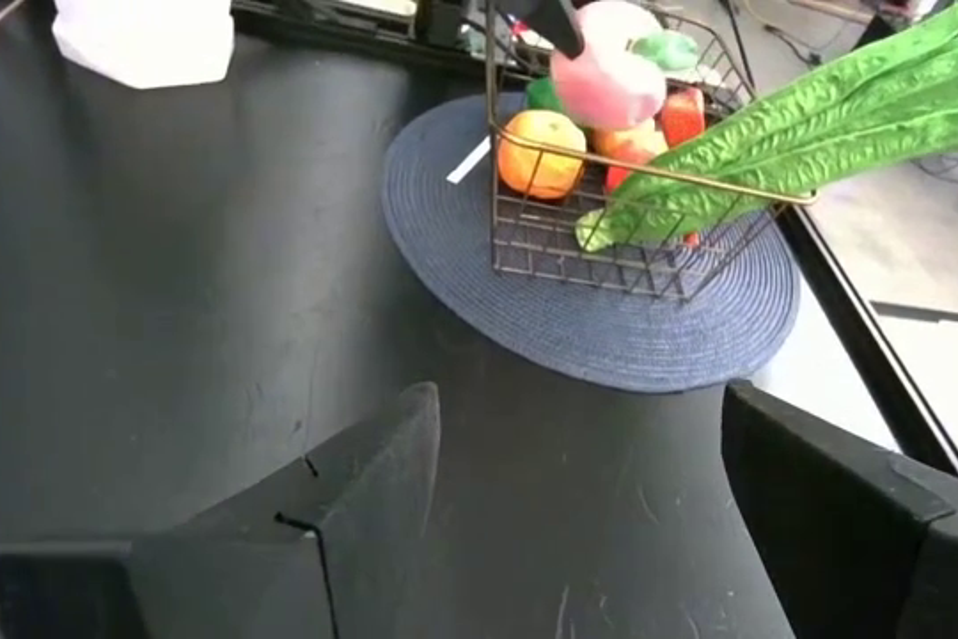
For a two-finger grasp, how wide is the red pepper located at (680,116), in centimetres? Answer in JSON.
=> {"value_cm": 2.9}
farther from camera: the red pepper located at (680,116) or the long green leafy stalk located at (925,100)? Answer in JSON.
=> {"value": "red pepper"}
